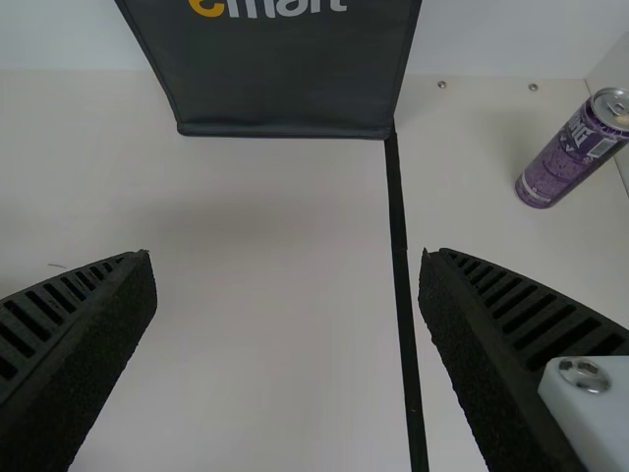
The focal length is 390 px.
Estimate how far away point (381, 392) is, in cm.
40.4
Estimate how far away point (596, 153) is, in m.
0.390
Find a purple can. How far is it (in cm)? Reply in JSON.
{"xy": [569, 152], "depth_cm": 40.5}
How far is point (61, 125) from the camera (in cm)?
54.7
